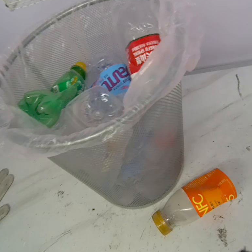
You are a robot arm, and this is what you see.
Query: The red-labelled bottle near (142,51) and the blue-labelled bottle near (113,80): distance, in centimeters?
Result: 6.4
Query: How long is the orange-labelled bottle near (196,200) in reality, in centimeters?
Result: 14.7
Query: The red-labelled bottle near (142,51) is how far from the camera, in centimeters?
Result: 29.9
